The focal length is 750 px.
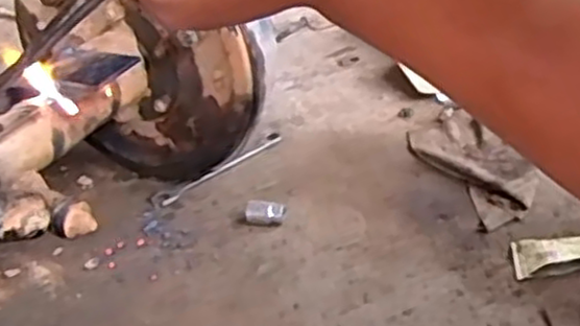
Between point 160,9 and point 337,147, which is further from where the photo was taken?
point 337,147

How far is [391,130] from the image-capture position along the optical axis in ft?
3.138

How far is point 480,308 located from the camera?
0.669 m

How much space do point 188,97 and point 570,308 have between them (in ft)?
1.418

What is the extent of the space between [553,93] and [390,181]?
0.599 meters

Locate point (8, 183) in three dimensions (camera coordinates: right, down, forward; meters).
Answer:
(-0.238, 0.017, 0.634)

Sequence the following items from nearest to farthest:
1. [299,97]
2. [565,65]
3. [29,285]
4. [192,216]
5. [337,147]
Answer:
[565,65], [29,285], [192,216], [337,147], [299,97]

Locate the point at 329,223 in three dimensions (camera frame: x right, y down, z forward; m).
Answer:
(0.042, 0.064, 0.797)

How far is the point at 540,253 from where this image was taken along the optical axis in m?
0.713

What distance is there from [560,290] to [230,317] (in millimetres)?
300

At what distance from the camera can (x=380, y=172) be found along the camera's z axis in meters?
0.874

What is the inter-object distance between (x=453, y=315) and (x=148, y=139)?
0.418 meters

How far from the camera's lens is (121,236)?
79.7 cm

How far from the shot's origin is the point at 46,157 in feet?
2.195

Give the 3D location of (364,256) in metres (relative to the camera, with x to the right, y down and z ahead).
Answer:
(0.074, 0.093, 0.747)

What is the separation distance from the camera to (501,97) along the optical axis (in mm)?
277

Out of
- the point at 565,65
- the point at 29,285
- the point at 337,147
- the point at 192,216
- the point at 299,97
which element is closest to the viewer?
the point at 565,65

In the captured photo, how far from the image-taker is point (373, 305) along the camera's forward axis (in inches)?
26.77

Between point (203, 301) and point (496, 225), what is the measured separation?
30.5 cm

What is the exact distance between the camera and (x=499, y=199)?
31.37 inches

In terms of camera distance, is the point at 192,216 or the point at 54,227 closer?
the point at 54,227

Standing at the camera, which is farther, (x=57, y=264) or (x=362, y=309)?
(x=57, y=264)

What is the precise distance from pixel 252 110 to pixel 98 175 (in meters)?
0.242
